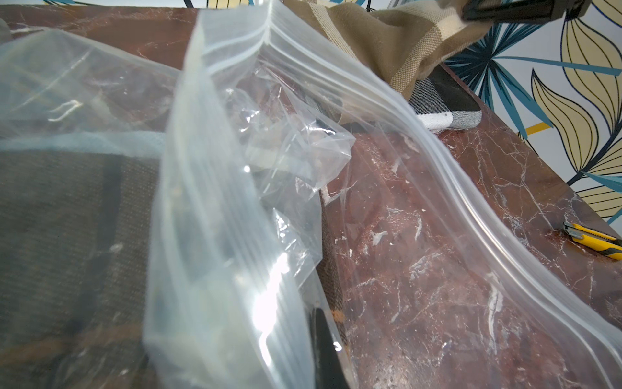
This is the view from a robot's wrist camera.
<question>Find the depth of the surface at (341, 234).</question>
<answer>0.226 meters from the camera.</answer>
<question>Find the depth of the surface at (511, 170).</question>
<answer>0.390 meters from the camera.</answer>
<question>Find the depth of the surface at (524, 158).</question>
<answer>0.427 meters from the camera.</answer>
<question>Find the depth of the surface at (446, 103).</question>
<answer>0.363 meters from the camera.</answer>
<question>Find the depth of the surface at (556, 85).</question>
<answer>0.436 meters from the camera.</answer>
<question>Find the depth of the surface at (390, 248).</question>
<answer>0.237 meters from the camera.</answer>
<question>Estimate the true distance between the surface at (521, 320) and the surface at (524, 158).</question>
<answer>Just about 0.324 meters.</answer>
<question>camera to the surface at (521, 320) distance pls</question>
<answer>Depth: 0.246 meters.</answer>
